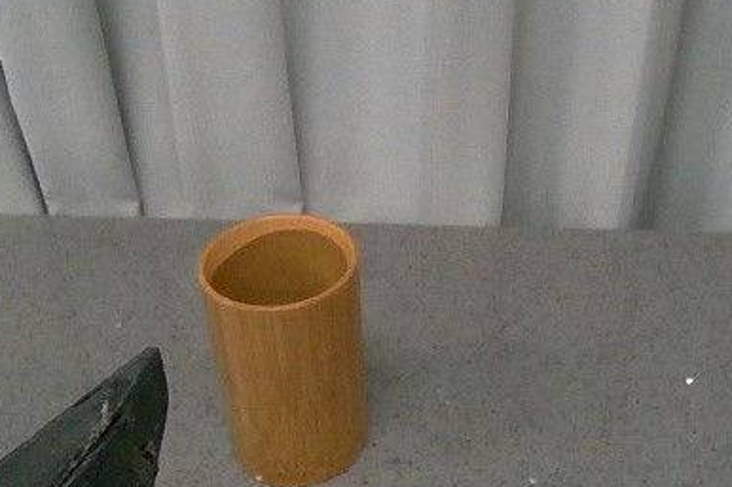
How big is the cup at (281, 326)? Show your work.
True size: about 14.8 cm
Endpoints: (274, 217), (293, 485)
Apparent size = sqrt((293 - 274)^2 + (485 - 217)^2) = 269 px
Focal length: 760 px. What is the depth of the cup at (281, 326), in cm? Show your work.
Distance = focal length * true size / apparent size = 760 * 14.8 / 269 = 41.8 cm
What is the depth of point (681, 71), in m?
0.63
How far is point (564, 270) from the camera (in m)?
0.60
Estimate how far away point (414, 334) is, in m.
0.53
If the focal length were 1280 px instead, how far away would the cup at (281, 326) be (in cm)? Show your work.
Distance = focal length * true size / apparent size = 1280 * 14.8 / 269 = 70.4 cm
